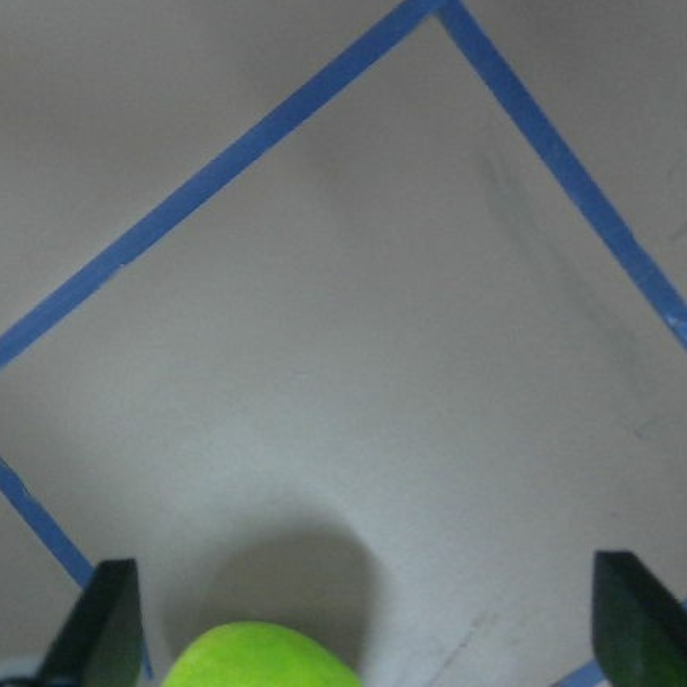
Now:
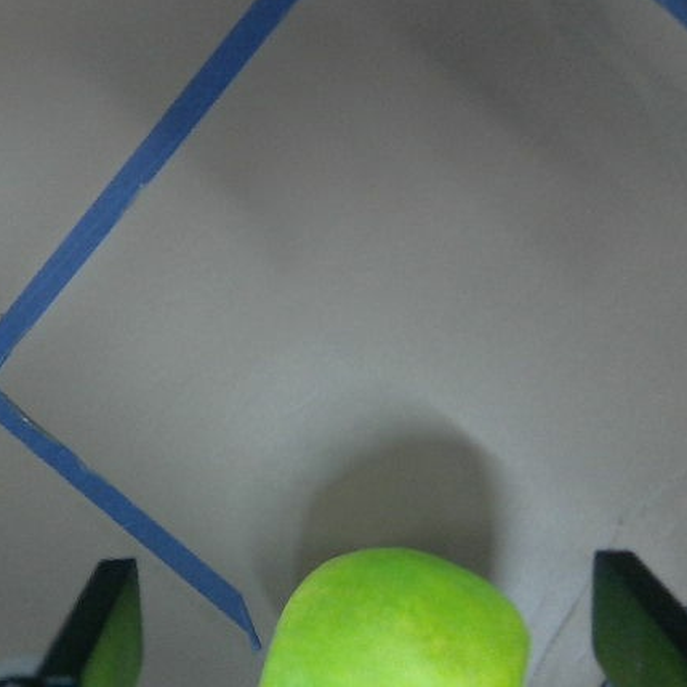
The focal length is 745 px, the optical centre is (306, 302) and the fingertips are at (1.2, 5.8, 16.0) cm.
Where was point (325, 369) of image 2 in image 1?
[247, 448]
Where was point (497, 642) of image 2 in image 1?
out of view
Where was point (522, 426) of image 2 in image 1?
[404, 529]
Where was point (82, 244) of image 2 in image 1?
[62, 303]
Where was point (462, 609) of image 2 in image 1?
[324, 684]
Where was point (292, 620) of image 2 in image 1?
[176, 681]
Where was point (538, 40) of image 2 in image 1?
[471, 216]
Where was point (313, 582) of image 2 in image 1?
[200, 648]
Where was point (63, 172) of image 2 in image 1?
[56, 241]
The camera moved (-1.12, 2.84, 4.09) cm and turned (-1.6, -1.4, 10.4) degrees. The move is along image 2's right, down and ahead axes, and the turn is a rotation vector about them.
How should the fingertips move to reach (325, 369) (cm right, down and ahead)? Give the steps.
Match in image 1: (247, 448)
Lens distortion: small
Corrected for the turn = (247, 448) rotated by (1.6, 1.4, -10.4) degrees = (291, 433)
Shift in y = 433 − 369 = 64 px
Pixels from centre = 433 − 302 = 131 px
Depth = (focal length × move down − pixels from centre × move ahead) ÷ shift = (745 × 2.84 − 131 × 4.09) ÷ 64 = (2115.8 − 535.79) ÷ 64 = 1580.01 ÷ 64 = 24.7 cm
Right of the camera = (x − centre x) × depth ÷ focal length = (325 − 306) × 24.7 ÷ 745 = 0.6 cm
Down from the camera = (y − centre y) × depth ÷ focal length = (369 − 302) × 24.7 ÷ 745 = 2.2 cm
From the fingertips = (right, down, depth) − fingertips = (0.6, 2.2, 24.7) − (1.2, 5.8, 16.0) = (-0.6, -3.6, 8.7) cm
Would closing now pinch that exact spot? no
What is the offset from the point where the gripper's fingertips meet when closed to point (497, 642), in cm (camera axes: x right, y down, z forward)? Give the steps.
Match in image 1: out of view, so can't triangulate
Estimated depth ≈ 21.3 cm
Right of the camera = (x − centre x) × depth ÷ focal length = (497 − 306) × 21.3 ÷ 745 = 5.5 cm
Down from the camera = (y − centre y) × depth ÷ focal length = (642 − 302) × 21.3 ÷ 745 = 9.7 cm
From the fingertips = (right, down, depth) − fingertips = (5.5, 9.7, 21.3) − (1.2, 5.8, 16.0) = (4.3, 3.9, 5.3) cm
Would closing now pinch that exact spot? no
